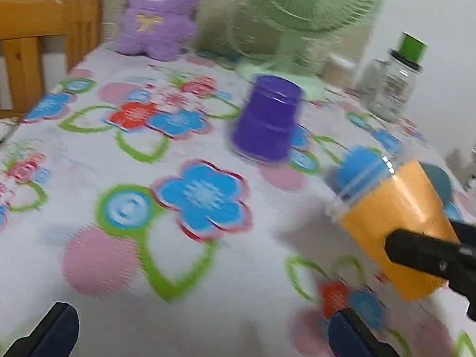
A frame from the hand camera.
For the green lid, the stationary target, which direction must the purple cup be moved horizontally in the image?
right
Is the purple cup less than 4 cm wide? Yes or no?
no
